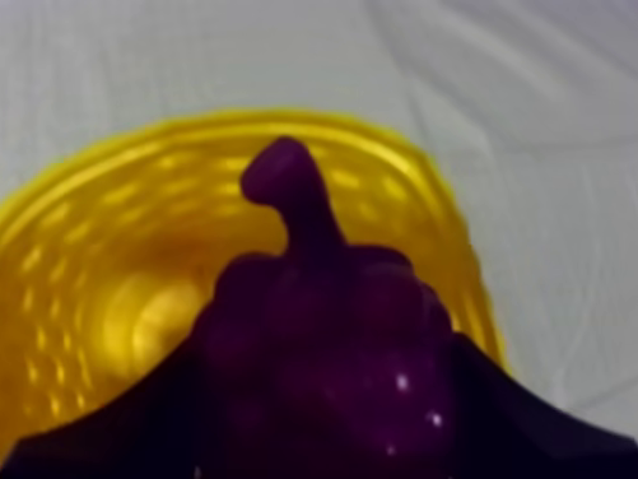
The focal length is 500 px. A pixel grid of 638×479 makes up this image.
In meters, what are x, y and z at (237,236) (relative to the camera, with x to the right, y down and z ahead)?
(-0.041, -0.002, 0.249)

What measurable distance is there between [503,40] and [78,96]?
11.85 inches

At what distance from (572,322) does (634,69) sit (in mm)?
252

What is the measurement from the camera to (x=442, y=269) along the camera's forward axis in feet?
0.615

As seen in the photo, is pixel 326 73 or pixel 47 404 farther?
pixel 326 73

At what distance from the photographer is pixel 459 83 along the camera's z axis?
12.42 inches

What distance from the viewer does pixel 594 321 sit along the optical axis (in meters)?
0.288

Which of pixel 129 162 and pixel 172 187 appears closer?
pixel 129 162

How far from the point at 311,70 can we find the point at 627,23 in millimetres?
327

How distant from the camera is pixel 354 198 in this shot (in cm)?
21.6

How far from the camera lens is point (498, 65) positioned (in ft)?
1.072

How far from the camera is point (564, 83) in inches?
13.19

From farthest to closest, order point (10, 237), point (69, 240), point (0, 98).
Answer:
1. point (0, 98)
2. point (69, 240)
3. point (10, 237)

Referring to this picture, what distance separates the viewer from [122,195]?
18.7 cm

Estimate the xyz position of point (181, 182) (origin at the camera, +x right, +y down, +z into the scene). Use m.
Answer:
(-0.058, -0.024, 0.202)

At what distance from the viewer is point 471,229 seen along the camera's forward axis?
0.289 metres

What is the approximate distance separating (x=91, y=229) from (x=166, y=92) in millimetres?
120

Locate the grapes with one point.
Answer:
[321,333]
